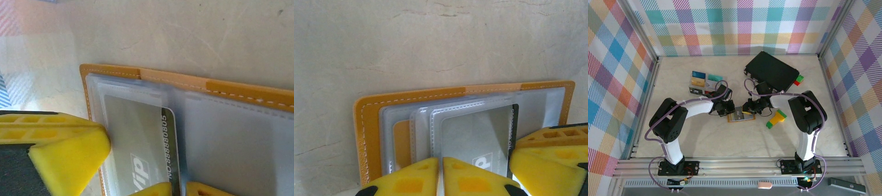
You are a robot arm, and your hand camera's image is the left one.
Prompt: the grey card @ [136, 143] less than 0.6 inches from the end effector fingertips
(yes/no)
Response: no

